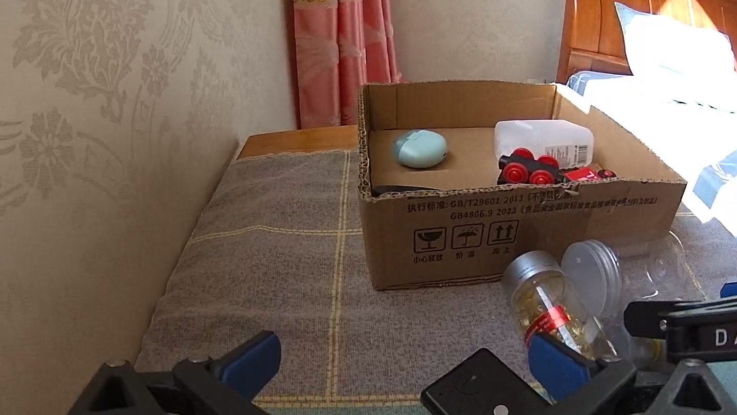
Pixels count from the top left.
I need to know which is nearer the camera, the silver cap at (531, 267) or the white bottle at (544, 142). The silver cap is in front.
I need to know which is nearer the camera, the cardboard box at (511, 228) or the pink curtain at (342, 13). The cardboard box is in front.
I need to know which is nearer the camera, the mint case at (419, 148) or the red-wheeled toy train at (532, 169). The red-wheeled toy train is in front.
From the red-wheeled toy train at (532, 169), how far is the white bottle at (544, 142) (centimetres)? About 6.5 cm, straight-line.
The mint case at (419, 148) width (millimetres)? I'd estimate 54 mm.
